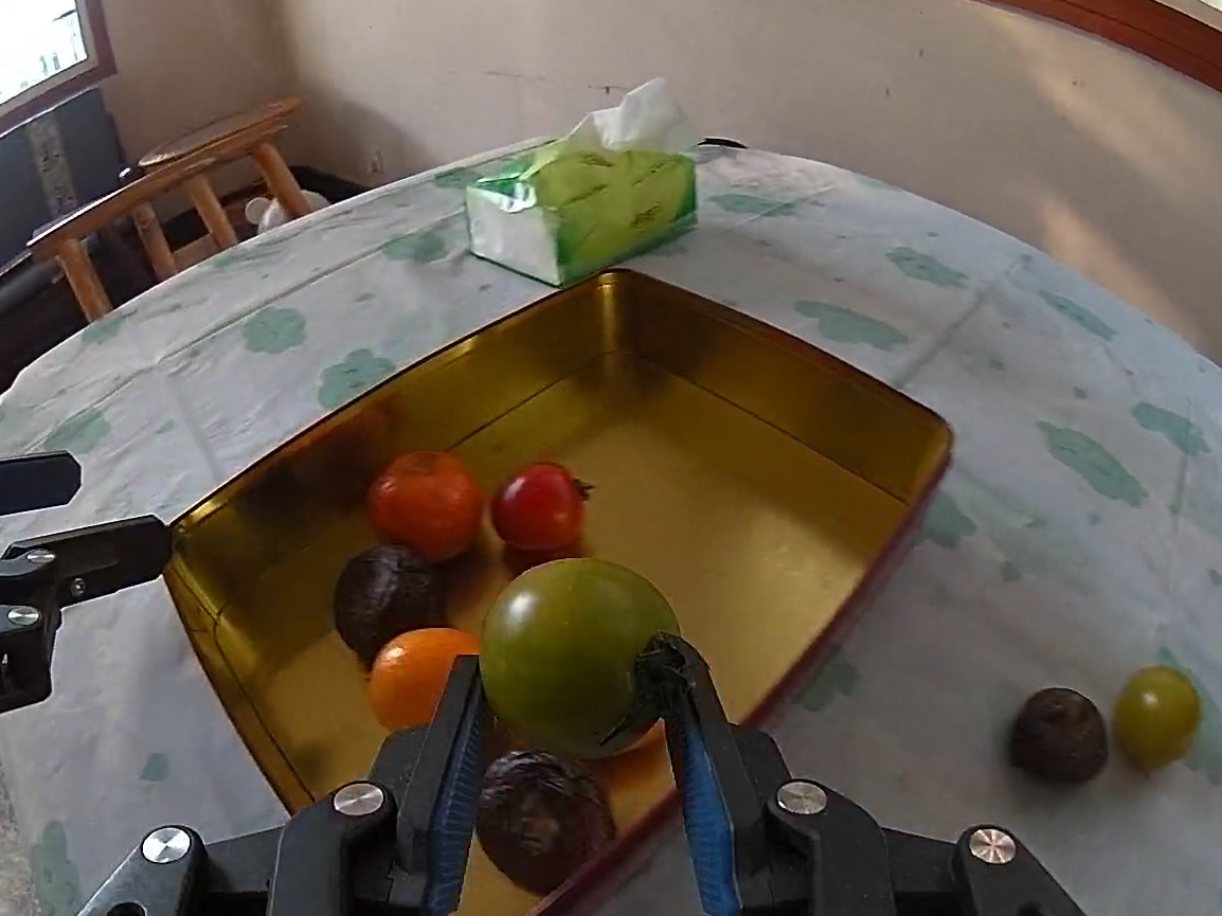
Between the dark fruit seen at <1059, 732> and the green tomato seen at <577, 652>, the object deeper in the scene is the dark fruit.
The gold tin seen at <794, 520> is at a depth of twenty-four centimetres.
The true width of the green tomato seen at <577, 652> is three centimetres.
